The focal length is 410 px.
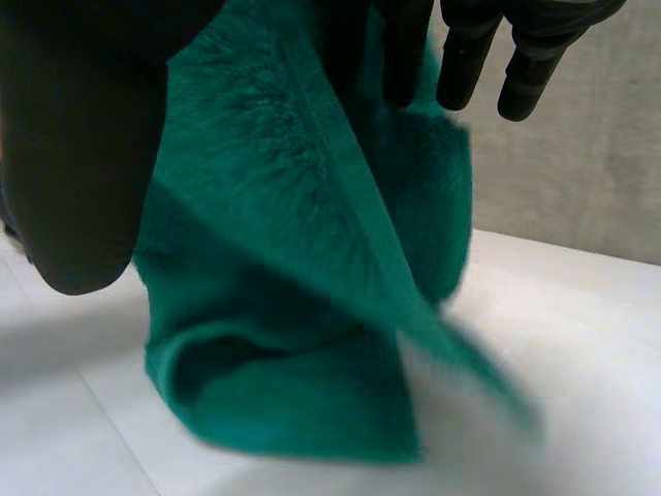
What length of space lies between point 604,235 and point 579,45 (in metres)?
0.232

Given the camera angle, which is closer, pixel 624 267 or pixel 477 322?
pixel 477 322

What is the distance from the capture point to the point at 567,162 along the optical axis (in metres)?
0.518

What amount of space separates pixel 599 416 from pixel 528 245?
37.1 centimetres

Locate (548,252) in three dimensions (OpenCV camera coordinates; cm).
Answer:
(27.6, 1.0, 50.4)

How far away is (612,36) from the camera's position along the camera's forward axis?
463 millimetres

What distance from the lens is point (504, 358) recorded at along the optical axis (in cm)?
25.0

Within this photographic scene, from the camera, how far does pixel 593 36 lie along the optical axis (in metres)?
0.475

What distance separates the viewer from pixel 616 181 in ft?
1.591

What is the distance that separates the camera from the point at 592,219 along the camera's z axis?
1.671 ft

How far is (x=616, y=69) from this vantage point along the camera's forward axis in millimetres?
466

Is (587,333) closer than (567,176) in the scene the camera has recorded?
Yes

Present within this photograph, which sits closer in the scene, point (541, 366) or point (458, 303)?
point (541, 366)

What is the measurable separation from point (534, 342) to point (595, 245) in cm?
32.1

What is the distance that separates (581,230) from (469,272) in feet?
0.723

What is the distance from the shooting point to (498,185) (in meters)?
0.587

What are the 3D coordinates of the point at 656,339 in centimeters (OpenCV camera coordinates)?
(23.0, 6.6, 28.1)

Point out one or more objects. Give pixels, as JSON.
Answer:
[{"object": "towel", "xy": [301, 311]}]
